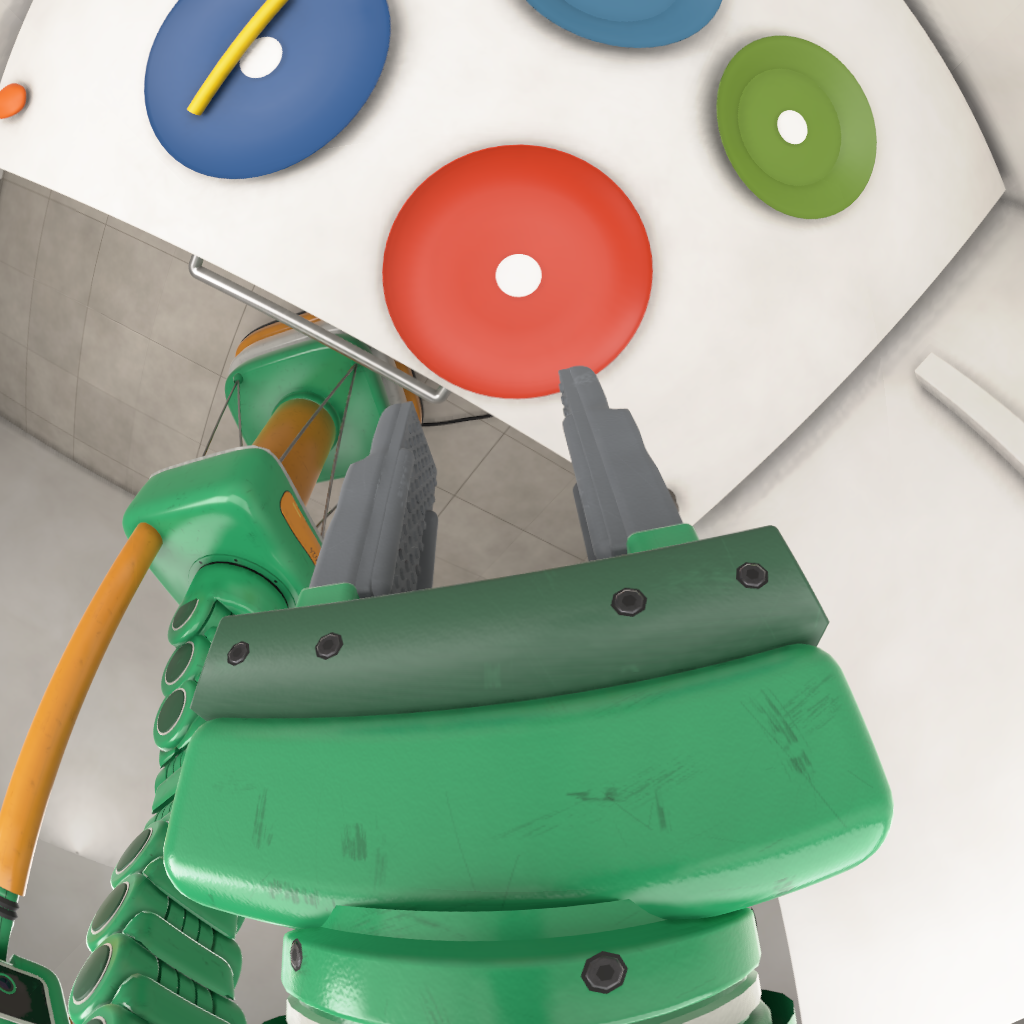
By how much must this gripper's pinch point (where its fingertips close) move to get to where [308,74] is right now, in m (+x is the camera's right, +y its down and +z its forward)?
(-0.227, -0.471, 0.205)

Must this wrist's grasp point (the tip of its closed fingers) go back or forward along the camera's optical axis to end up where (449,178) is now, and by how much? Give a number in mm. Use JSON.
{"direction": "forward", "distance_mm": 302}

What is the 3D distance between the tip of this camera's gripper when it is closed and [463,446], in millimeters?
1421

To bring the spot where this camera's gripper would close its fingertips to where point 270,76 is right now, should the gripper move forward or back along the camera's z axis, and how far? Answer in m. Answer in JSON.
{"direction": "forward", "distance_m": 0.197}

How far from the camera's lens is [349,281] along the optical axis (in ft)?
1.769

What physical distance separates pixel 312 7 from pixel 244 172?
22.4 centimetres

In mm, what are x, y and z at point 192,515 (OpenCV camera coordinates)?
(-451, 5, 581)

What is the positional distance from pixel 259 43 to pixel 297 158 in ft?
0.575

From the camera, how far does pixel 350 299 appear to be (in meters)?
0.555

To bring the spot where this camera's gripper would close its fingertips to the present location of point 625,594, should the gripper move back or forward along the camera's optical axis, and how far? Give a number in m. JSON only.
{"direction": "back", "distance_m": 0.088}

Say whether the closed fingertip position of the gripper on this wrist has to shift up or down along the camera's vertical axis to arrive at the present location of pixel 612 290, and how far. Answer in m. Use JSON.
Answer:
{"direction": "up", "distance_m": 0.251}

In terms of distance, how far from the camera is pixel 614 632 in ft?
0.193

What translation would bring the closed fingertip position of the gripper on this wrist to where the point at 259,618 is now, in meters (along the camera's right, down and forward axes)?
(-0.037, 0.046, -0.078)

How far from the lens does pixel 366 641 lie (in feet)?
0.214

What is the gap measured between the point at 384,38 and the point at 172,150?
289 mm

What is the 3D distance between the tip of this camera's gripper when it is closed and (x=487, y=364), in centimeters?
49.6

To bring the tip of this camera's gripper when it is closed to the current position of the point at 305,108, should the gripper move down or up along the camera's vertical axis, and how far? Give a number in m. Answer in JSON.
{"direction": "up", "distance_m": 0.435}

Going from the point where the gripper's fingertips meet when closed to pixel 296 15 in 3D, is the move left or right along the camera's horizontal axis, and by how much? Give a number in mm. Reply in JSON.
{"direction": "left", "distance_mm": 240}

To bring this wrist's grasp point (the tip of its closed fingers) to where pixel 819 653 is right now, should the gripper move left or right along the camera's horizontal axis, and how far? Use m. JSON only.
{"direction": "right", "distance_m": 0.043}

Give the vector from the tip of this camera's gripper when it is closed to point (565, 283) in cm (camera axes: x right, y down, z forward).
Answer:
(7.3, -25.7, 40.6)
